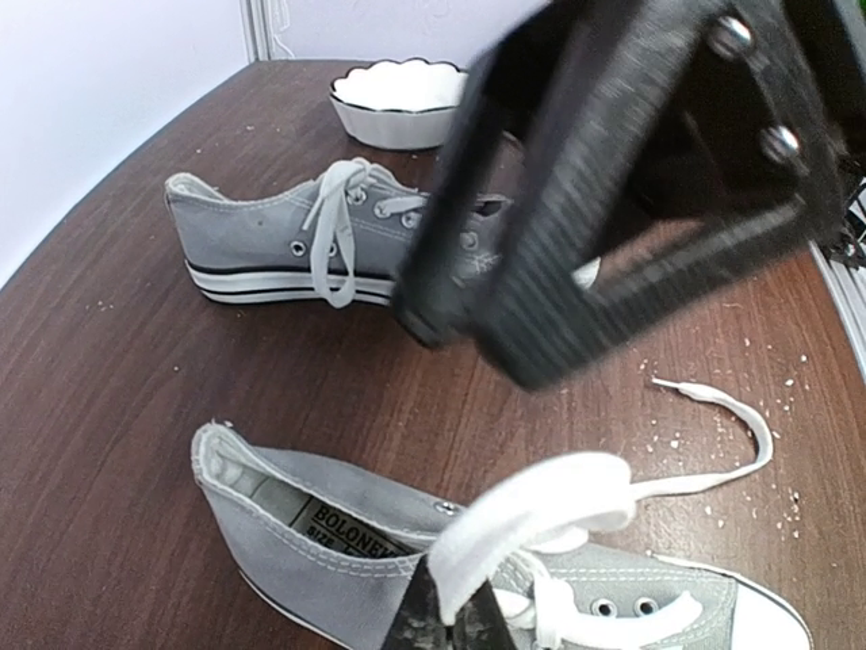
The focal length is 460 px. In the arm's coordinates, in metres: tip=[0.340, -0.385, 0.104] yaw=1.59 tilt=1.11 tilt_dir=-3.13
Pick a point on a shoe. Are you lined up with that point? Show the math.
Shoe: at (371, 522)
Going straight down, the gripper lands at: (445, 611)
Error right in the image ≈ -0.025 m
Error up in the image ≈ 0.022 m
Image right, in the arm's axes = (cos(yaw), sin(yaw)) = (cos(1.59), sin(1.59)) = (-0.019, 1.000)
Image up, in the arm's axes = (-sin(yaw), cos(yaw)) = (-1.000, -0.019)
Move = error right × image right + error up × image up = -0.025 × (-0.019, 1.000) + 0.022 × (-1.000, -0.019) = (-0.022, -0.025) m
New position = tip + move = (0.340, -0.385) + (-0.022, -0.025) = (0.318, -0.410) m
Distance to move = √((-0.022)² + (-0.025)²) = 0.033 m
Lined up (within 0.02 m)? 0.033 ≥ 0.02, so no
